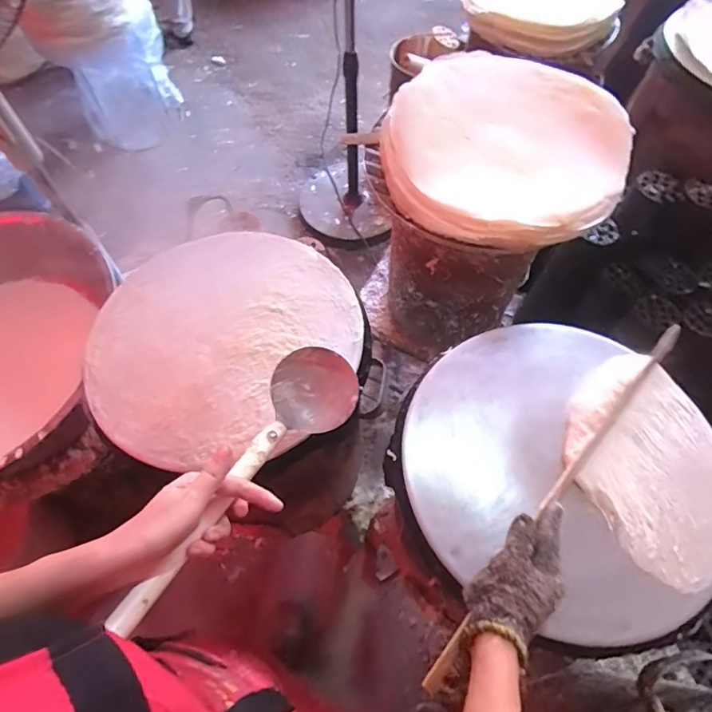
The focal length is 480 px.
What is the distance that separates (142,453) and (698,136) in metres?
1.25

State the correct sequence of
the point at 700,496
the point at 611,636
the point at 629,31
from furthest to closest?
the point at 629,31 > the point at 700,496 > the point at 611,636

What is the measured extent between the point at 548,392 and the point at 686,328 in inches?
26.87

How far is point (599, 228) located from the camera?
1.10 metres

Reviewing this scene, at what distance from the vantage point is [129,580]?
0.37 meters

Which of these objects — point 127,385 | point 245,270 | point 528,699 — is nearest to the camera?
point 127,385

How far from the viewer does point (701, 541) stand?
52.2 cm

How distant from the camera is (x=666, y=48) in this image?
1003mm

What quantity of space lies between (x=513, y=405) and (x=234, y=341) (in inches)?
14.84

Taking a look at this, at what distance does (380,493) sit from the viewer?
1.34m

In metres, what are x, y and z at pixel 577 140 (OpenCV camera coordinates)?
(0.358, -0.349, 0.777)

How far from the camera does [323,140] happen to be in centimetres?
200.6

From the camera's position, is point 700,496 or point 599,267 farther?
point 599,267

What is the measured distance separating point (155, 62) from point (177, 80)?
0.43m

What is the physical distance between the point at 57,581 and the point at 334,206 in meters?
1.60

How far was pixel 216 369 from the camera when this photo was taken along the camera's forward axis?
0.64m

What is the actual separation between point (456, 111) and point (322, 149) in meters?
1.35

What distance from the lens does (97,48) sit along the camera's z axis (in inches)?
64.43

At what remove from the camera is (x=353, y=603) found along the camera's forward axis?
1.24 metres

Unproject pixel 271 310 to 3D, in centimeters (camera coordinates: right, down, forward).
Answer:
(-11.8, -6.3, 67.3)

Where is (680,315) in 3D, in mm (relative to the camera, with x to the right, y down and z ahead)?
(737, -92, 1090)

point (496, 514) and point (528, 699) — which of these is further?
point (528, 699)
